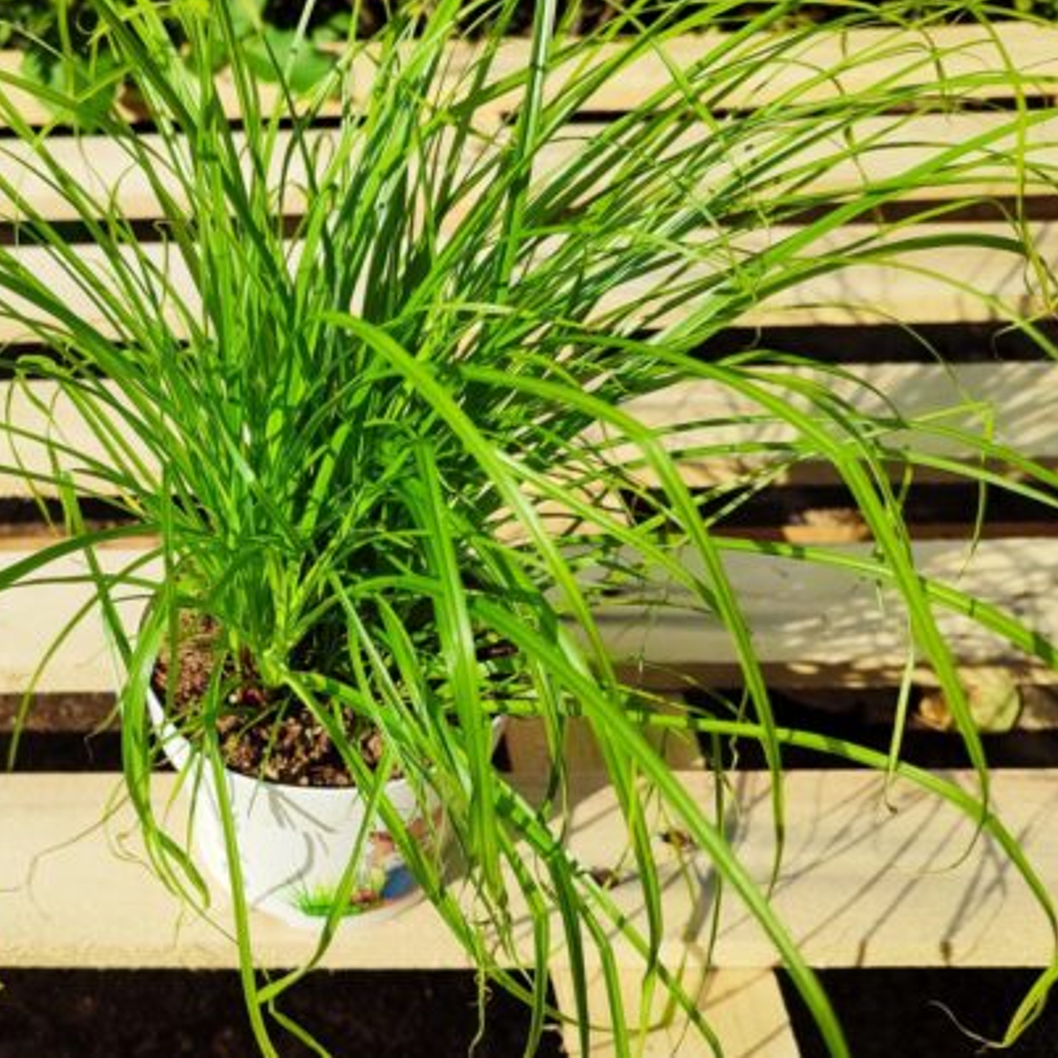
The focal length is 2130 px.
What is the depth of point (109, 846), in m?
0.857
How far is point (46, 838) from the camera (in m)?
0.860
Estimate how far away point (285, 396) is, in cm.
72.9
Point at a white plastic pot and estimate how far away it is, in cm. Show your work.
Location: (298, 840)
Edges: (164, 751), (419, 890)
Apparent size = sqrt((419 - 164)**2 + (890 - 751)**2) = 290 px
True size ~ 10.5 cm
Depth = focal length * true size / apparent size = 2130 * 10.5 / 290 = 77.1 cm
